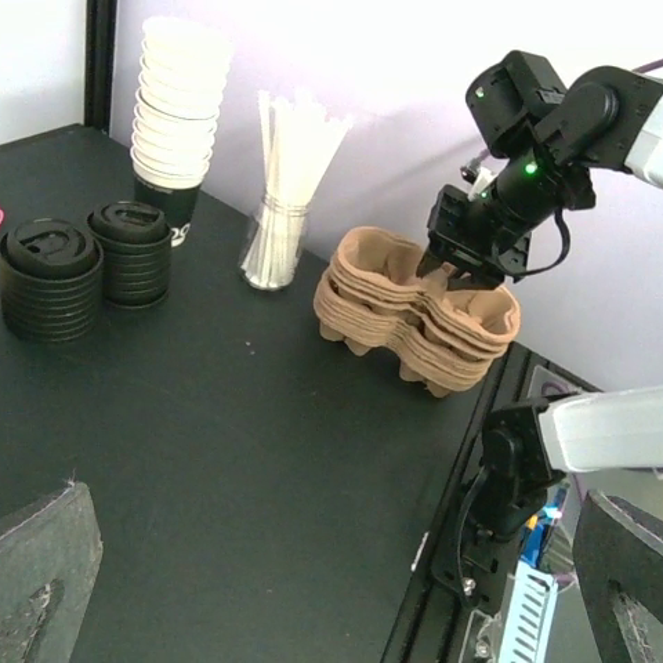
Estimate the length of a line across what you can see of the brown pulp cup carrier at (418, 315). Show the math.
Actual size ~ 20.2 cm
Endpoints: (327, 269), (498, 356)
Apparent size = sqrt((498 - 327)**2 + (356 - 269)**2) = 192 px
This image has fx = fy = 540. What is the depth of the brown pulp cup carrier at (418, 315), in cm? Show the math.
Depth = focal length * actual size / apparent size = 540 * 20.2 / 192 = 56.8 cm
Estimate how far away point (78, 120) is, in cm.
85.7
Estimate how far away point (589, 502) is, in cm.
9.1
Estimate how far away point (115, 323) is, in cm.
57.0
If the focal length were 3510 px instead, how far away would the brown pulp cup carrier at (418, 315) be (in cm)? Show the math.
Depth = focal length * actual size / apparent size = 3510 * 20.2 / 192 = 369.3 cm
